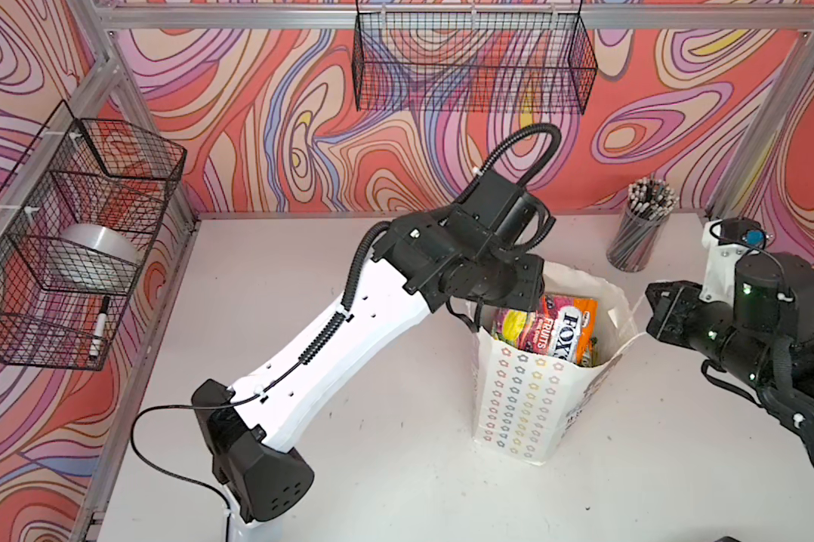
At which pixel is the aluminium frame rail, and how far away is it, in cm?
(365, 16), 90.2 cm
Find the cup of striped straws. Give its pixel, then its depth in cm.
(652, 201), 101.5 cm
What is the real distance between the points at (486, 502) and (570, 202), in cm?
71.0
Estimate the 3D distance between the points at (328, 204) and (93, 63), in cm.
50.8
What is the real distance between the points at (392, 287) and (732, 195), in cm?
103.2
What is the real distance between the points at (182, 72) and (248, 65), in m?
0.120
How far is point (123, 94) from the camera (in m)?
1.012
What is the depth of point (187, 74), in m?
1.012
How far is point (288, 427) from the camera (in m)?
0.458
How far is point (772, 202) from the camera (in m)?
1.100
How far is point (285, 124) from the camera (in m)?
1.104
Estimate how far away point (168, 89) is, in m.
1.032
